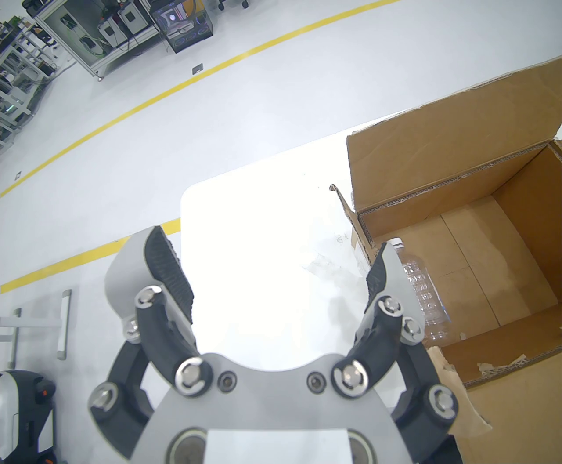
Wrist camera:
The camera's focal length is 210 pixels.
Work out how far the point at (221, 112) is from the camera's viewpoint.
Options: 6.02 m | 11.56 m | 3.13 m | 1.63 m
1.63 m
The point at (87, 96): how much farther than the bottle at (423, 291)?
Options: 0.96 m | 2.12 m | 1.43 m | 0.65 m
2.12 m
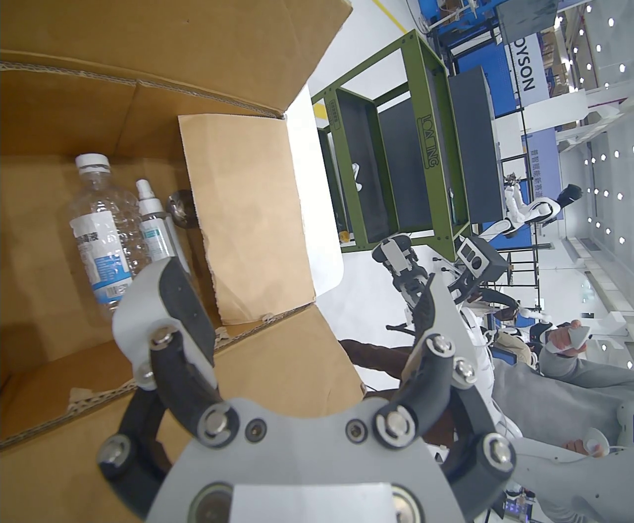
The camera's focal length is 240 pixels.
Work out how far the point at (154, 252) is from the camera's viewpoint.
Options: 0.38 m | 0.27 m
0.27 m
The point at (543, 200): how much farther than the small white spray bottle at (154, 228)?
Options: 2.13 m | 0.99 m
2.13 m
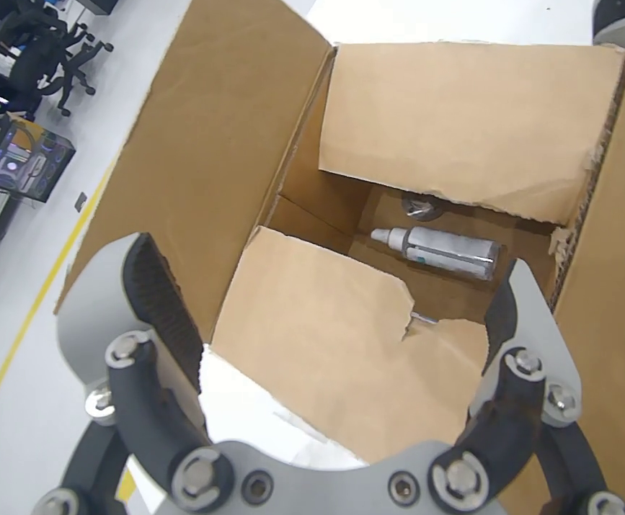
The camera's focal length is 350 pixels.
Work out how far the point at (25, 336) is from the camera's viewpoint.
Options: 2.22 m | 1.14 m
2.22 m
The bottle at (442, 252): how much farther than the point at (579, 507)?
Options: 0.25 m | 0.36 m | 0.51 m
0.25 m
